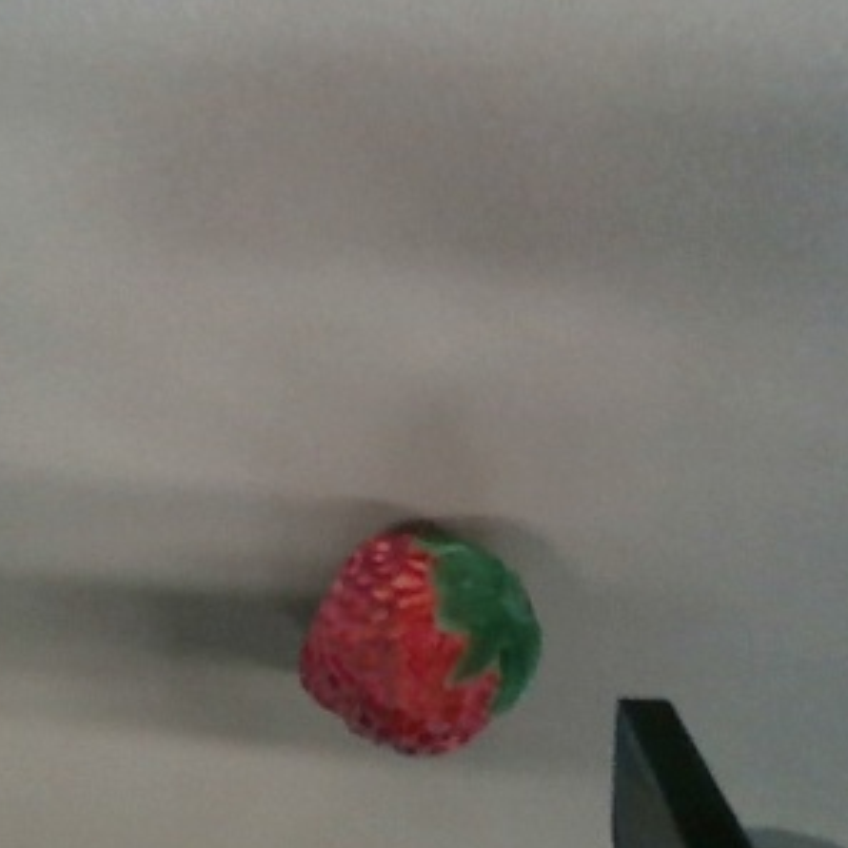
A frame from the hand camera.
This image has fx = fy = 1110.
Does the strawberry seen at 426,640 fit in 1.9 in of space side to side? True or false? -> True
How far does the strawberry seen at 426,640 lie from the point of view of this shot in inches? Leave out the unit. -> 6.2
